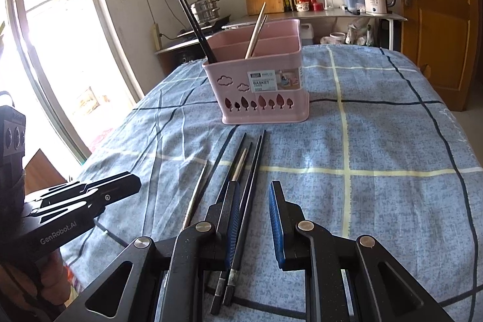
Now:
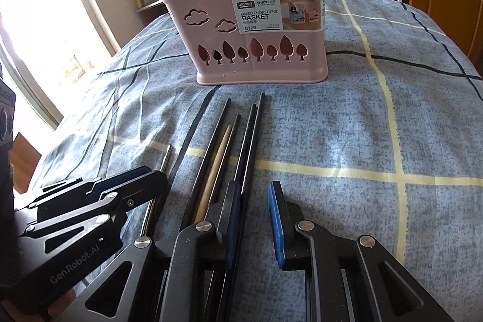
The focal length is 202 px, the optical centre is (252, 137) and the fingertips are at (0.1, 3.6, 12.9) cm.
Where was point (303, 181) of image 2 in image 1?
[287, 176]
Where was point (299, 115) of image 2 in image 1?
[287, 142]
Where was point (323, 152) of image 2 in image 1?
[299, 161]
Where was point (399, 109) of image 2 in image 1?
[352, 134]
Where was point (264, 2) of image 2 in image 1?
[266, 74]
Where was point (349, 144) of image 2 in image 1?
[315, 156]
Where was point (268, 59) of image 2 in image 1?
[269, 108]
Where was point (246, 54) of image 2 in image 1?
[255, 105]
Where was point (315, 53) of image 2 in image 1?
[298, 104]
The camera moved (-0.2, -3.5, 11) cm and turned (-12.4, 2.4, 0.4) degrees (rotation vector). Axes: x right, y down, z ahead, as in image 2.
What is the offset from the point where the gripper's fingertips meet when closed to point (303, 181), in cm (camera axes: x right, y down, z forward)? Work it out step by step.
In image 1: (287, 176)
Lens distortion: small
With the camera's turn undone = (287, 176) rotated by (12.4, -2.4, -0.4) degrees = (278, 131)
Parallax in y = 131 - 181 = -50 px
Pixels from centre = 131 - 137 = -6 px
Depth = (focal length · move down - pixels from centre · move ahead) / parallax = (202 · (-3.5) - (-6) · 11) / (-50) = (-707 - (-66)) / (-50) = -641 / (-50) = 12.8 cm
Right of the camera ≈ 3.4 cm
Down from the camera ≈ 2.9 cm
From the fingertips = (right, down, depth) - fingertips = (3.4, 2.9, 12.8) - (0.1, 3.6, 12.9) = (3.3, -0.7, -0.1) cm
Between the fingers? maybe
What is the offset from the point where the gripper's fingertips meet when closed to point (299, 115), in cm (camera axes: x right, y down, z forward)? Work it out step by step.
In image 1: (287, 142)
Lens distortion: small
With the camera's turn undone = (287, 142) rotated by (12.4, -2.4, -0.4) degrees = (279, 98)
Parallax in x = 279 - 299 = -20 px
Pixels from centre = 279 - 252 = 27 px
Depth = (focal length · move right - pixels from centre · move ahead) / parallax = (202 · (-0.2) - 27 · 11) / (-20) = (-40.4 - 297) / (-20) = -337.4 / (-20) = 16.9 cm
Right of the camera ≈ 4.1 cm
Down from the camera ≈ -1.9 cm
From the fingertips = (right, down, depth) - fingertips = (4.1, -1.9, 16.9) - (0.1, 3.6, 12.9) = (4.0, -5.5, 4.0) cm
Between the fingers? no
